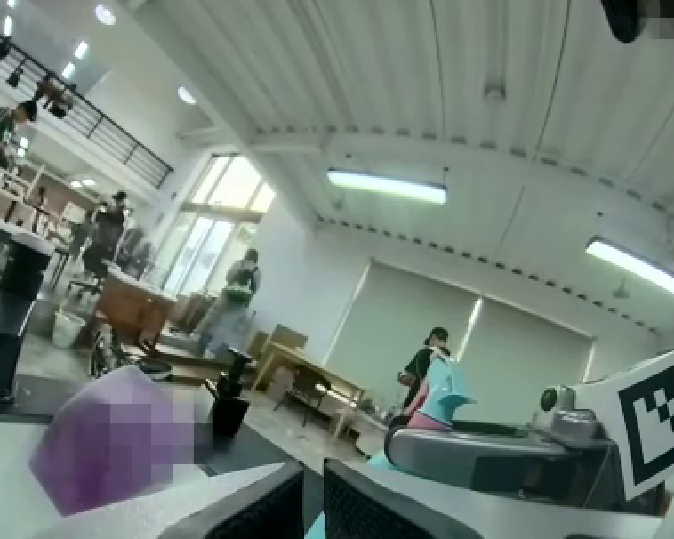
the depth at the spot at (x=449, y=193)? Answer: 2.71m
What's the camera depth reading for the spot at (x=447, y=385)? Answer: 0.17m
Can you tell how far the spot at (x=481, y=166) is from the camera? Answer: 2.09m
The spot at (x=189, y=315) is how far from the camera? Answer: 3.44m
